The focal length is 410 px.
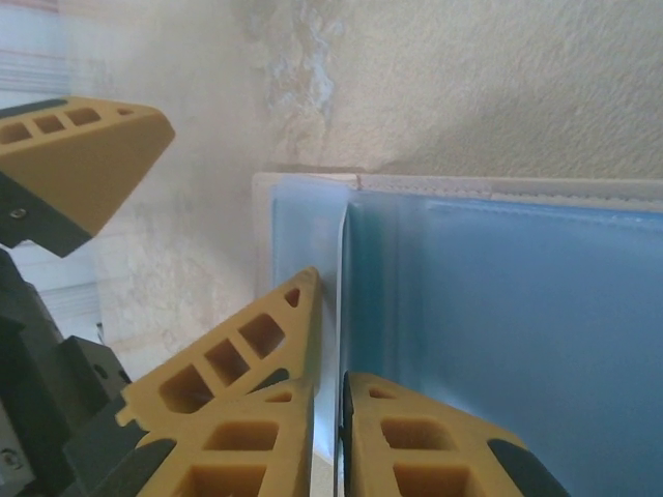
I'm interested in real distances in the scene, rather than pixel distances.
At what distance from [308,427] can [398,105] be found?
8.1 cm

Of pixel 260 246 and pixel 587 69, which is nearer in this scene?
pixel 587 69

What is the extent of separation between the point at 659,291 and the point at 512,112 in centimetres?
4.3

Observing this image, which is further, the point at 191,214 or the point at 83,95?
the point at 83,95

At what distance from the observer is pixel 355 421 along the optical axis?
70mm

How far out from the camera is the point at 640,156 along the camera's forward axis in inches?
2.68

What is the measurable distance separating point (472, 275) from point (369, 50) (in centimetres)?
6.8

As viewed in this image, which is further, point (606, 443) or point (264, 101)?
point (264, 101)

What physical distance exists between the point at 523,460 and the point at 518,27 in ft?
0.257

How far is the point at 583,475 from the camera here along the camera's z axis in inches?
3.12

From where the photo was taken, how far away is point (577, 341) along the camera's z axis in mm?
77

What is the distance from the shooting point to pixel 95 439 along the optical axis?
0.090m

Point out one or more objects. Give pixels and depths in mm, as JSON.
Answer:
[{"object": "blue leaf", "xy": [497, 331], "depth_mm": 90}]

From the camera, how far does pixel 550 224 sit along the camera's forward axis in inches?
3.08

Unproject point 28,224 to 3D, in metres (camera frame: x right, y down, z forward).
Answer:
(-0.118, -0.009, 0.159)

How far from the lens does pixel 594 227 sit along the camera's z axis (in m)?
0.072

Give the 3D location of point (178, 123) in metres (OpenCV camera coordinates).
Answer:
(-0.087, -0.071, 0.235)

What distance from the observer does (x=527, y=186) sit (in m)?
0.083
